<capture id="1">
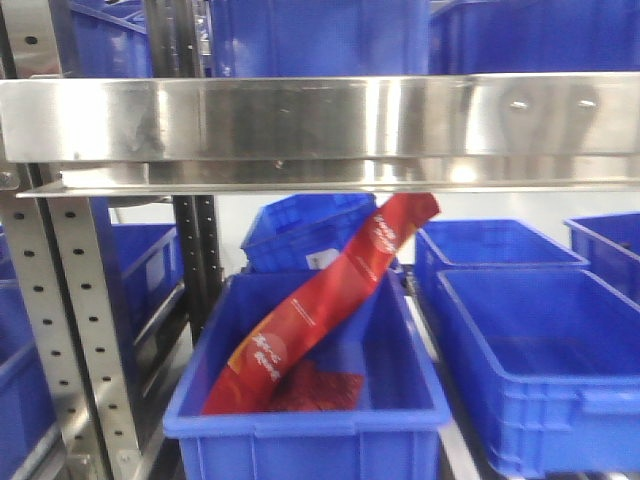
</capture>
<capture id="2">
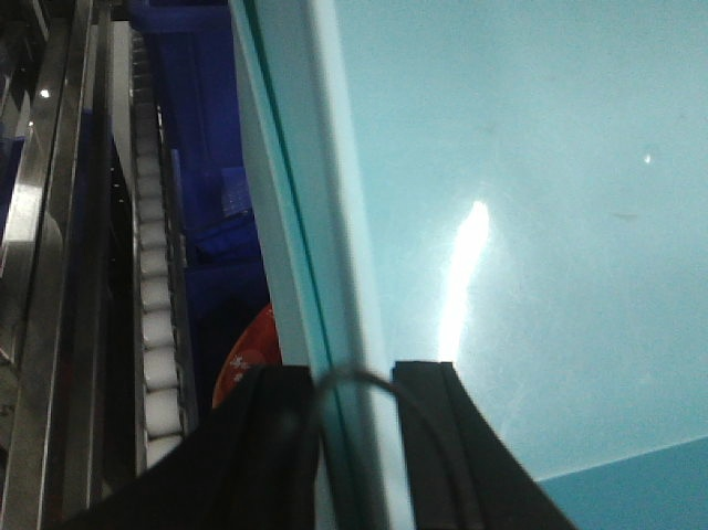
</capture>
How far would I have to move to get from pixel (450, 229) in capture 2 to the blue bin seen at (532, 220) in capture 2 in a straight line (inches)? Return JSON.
{"estimate_in": 1.4}

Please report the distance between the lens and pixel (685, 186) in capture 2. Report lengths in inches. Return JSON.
{"estimate_in": 9.2}

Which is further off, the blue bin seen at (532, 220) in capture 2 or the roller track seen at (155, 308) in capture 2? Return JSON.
{"estimate": "roller track"}

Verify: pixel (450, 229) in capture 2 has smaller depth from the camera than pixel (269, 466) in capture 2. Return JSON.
{"estimate": false}

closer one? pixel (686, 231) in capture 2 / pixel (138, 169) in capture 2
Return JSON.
{"estimate": "pixel (686, 231) in capture 2"}

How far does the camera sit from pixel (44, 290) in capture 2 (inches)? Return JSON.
{"estimate_in": 16.4}

